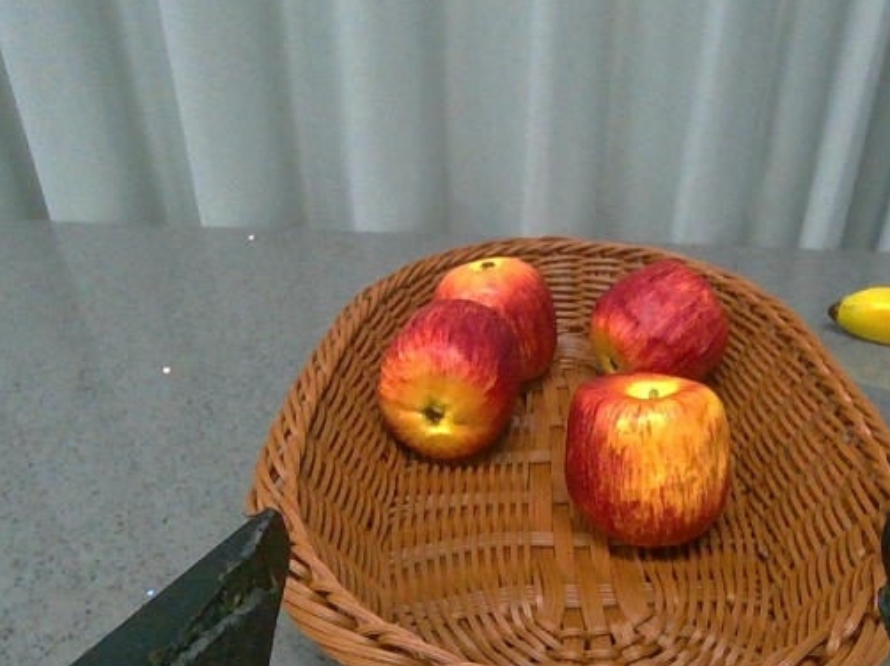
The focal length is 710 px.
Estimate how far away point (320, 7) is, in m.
0.596
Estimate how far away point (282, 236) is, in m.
0.654
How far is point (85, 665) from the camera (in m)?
0.069
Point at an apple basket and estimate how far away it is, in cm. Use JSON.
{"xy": [575, 654], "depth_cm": 24.7}
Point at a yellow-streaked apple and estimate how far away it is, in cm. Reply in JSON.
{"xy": [449, 379], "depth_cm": 31.0}
